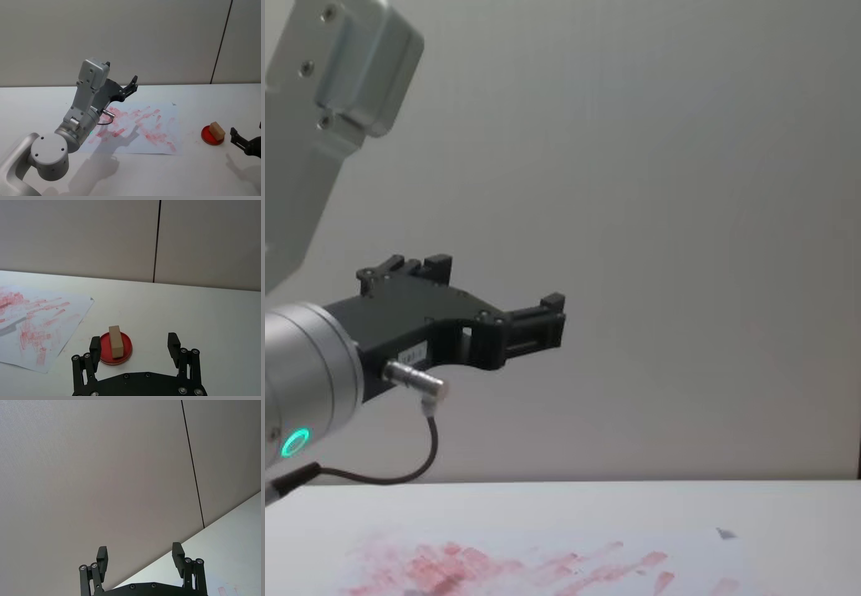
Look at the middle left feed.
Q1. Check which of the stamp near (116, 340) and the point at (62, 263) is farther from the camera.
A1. point at (62, 263)

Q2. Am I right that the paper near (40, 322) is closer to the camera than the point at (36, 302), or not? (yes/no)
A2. Yes

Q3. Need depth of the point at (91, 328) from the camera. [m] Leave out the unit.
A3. 0.340

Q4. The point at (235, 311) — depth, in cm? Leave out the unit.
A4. 38.3

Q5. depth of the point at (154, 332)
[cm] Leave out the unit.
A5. 33.2

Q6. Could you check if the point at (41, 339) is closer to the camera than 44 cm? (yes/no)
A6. Yes

